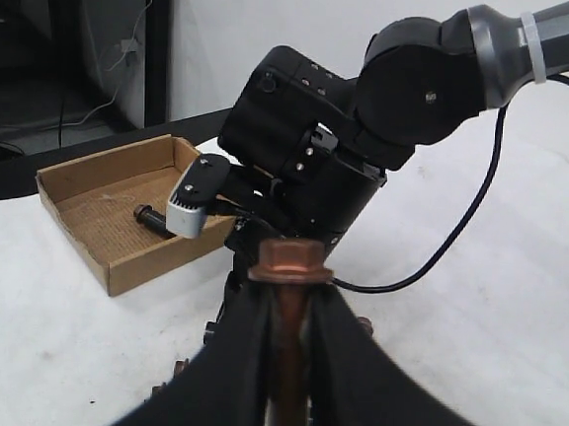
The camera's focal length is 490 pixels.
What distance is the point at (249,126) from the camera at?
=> 29.1 centimeters.
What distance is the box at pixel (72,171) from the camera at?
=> 50.0 centimeters.
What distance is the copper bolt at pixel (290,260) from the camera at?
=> 11.4 centimeters.
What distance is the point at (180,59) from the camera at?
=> 140.9 centimeters.
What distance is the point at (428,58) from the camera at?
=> 25.4 centimeters.
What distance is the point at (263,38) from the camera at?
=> 108.1 centimeters.
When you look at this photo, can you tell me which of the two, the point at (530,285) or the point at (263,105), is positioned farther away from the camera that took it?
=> The point at (530,285).
